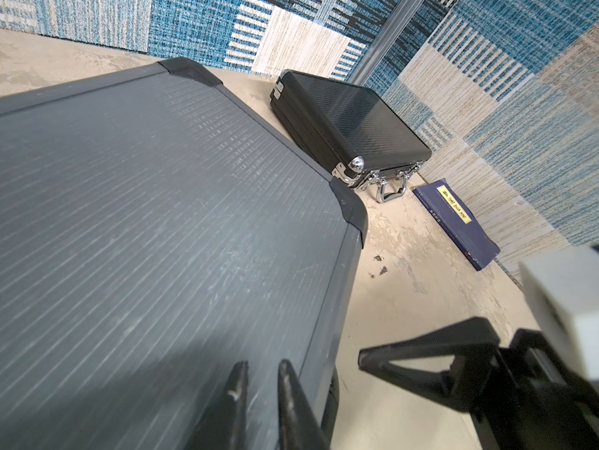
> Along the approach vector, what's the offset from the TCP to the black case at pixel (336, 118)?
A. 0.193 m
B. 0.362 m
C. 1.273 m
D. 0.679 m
B
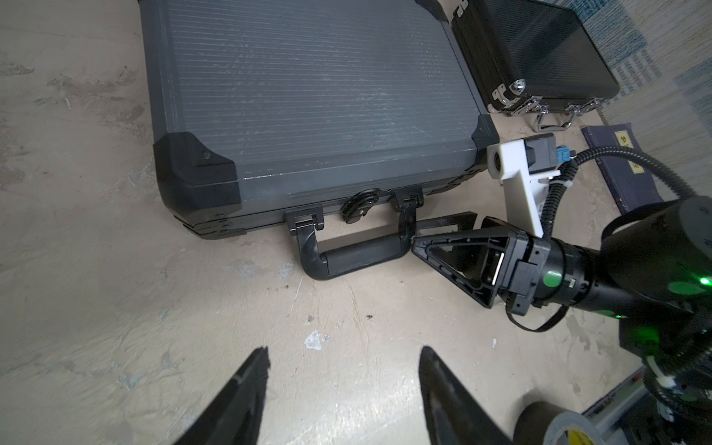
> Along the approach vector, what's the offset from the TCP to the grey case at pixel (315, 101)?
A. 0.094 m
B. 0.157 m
B
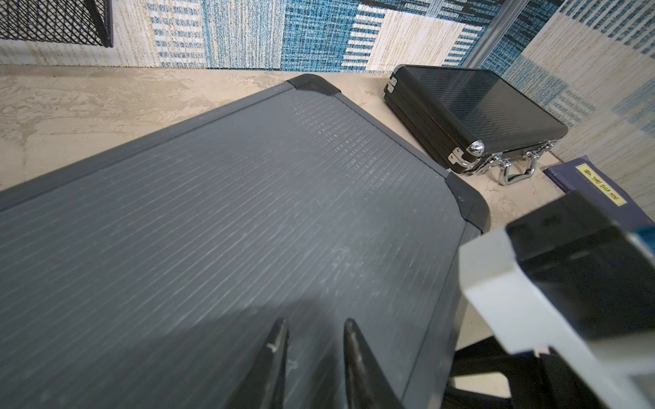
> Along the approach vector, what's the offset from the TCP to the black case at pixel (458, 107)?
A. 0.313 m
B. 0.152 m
A
